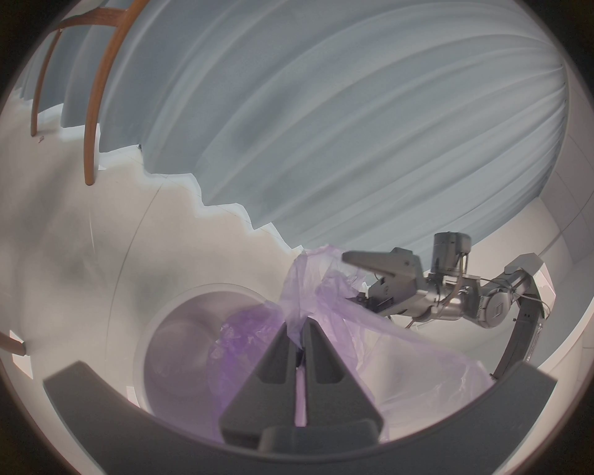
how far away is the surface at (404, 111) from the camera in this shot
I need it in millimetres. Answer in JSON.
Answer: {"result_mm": 317}
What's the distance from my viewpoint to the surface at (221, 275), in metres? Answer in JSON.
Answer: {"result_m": 0.448}
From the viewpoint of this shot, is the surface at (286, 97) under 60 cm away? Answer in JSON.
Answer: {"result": true}
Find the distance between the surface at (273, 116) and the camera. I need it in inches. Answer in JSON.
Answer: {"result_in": 11.5}
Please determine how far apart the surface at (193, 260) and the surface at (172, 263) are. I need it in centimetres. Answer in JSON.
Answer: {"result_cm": 6.0}
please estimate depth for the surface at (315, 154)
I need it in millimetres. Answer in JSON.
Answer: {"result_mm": 436}
